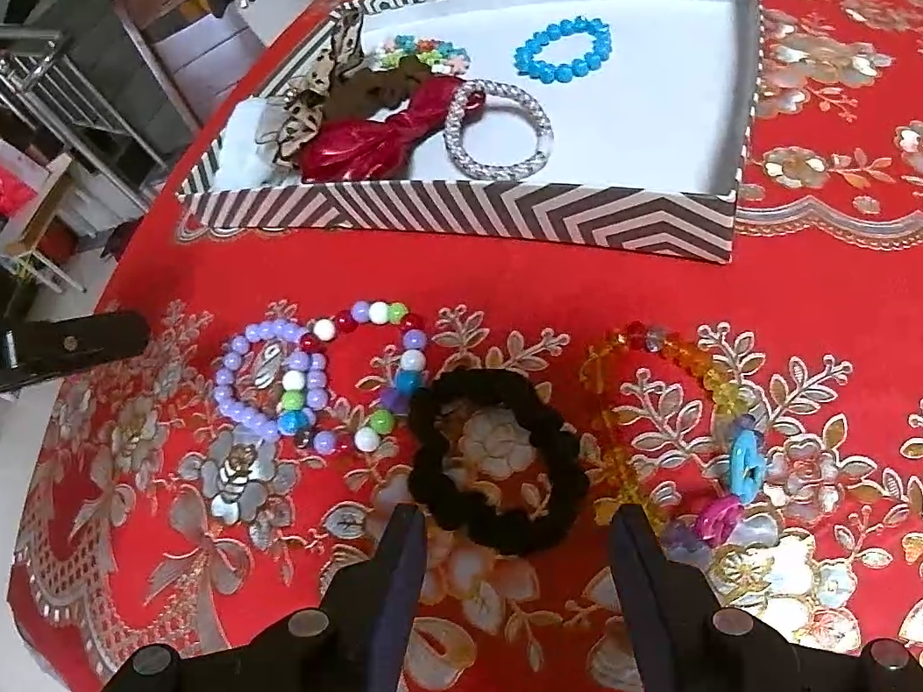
Suppose the frame were flipped horizontally; would the black scrunchie at 510,533 then be leftward of the red bow at 350,150?
a: no b: yes
=> b: yes
To centre the striped tray at 690,225, which direction would be counterproductive to pan, left or right?
a: right b: left
=> b: left
From the viewpoint of someone looking back toward the camera, is the red bow at 350,150 right of the black scrunchie at 510,533?
a: yes b: no
=> a: yes
Stretching a string straight from the camera to each, which of the black scrunchie at 510,533 or the red bow at 350,150 needs less string?
a: the black scrunchie b: the red bow
=> a: the black scrunchie
